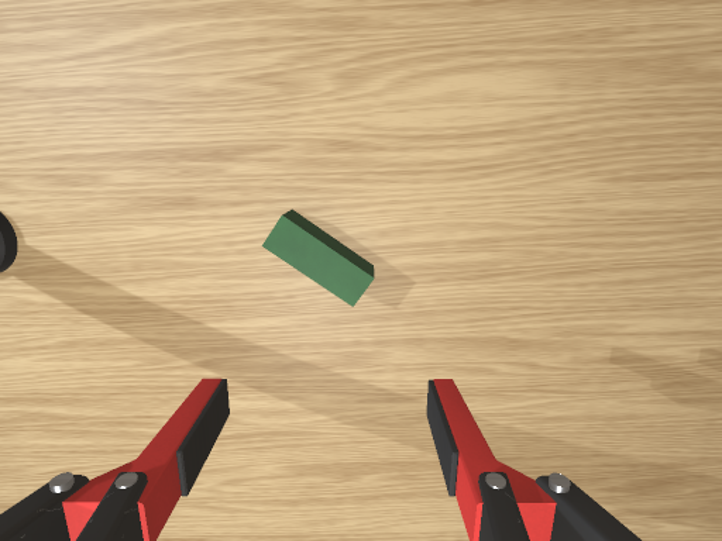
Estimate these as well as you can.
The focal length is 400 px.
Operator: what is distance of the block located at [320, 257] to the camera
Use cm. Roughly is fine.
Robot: 41 centimeters
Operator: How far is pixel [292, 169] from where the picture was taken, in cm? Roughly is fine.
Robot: 44 centimeters
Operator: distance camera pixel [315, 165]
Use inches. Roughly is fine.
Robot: 17 inches
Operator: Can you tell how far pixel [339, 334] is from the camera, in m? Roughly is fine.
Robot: 0.49 meters
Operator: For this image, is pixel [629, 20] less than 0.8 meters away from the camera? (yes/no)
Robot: yes
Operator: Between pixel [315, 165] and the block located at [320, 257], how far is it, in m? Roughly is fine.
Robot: 0.11 meters
